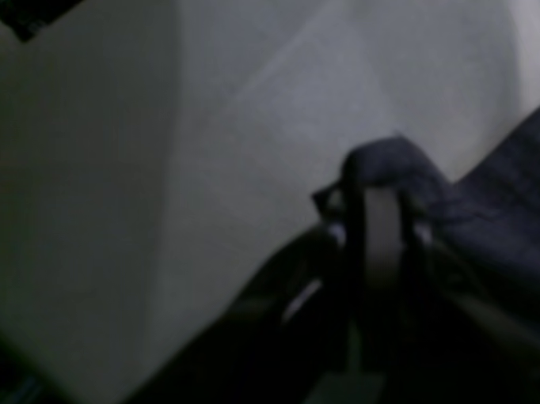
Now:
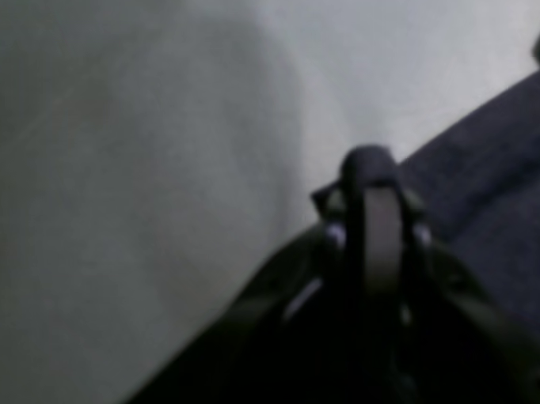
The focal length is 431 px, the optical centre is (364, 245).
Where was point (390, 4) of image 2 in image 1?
out of view
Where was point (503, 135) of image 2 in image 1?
out of view
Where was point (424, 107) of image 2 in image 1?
out of view
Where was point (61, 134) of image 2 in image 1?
[330, 14]
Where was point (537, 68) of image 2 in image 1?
out of view
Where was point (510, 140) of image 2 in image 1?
out of view
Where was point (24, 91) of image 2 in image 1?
out of view
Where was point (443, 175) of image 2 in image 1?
out of view
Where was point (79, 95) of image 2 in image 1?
out of view
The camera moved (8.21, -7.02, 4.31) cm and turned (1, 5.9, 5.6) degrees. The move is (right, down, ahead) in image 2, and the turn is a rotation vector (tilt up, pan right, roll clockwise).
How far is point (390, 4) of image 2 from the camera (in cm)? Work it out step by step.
Match in image 1: out of view, so can't triangulate
Depth by eye ≈ 25.5 cm
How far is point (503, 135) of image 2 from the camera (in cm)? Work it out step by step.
Match in image 1: out of view, so can't triangulate
Depth by eye ≈ 22.7 cm
